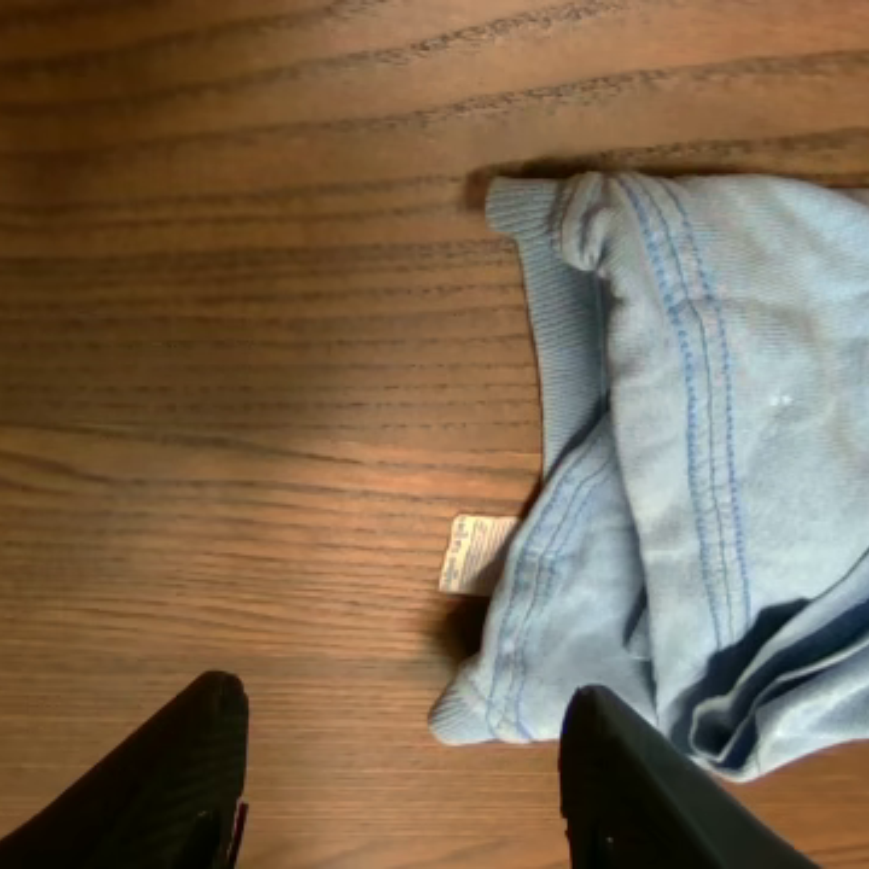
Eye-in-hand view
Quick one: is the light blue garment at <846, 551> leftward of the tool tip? No.
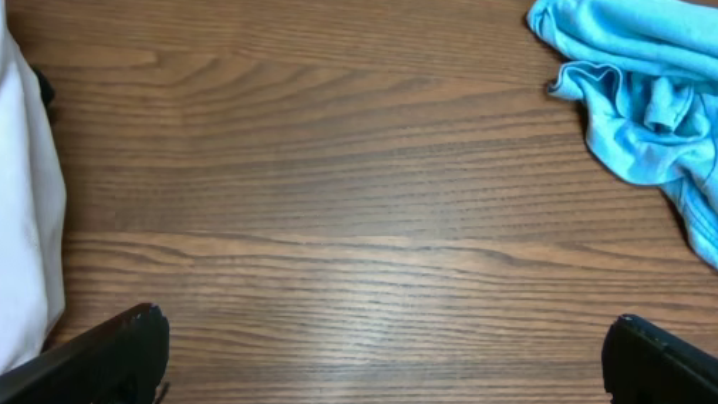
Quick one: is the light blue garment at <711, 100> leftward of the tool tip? No.
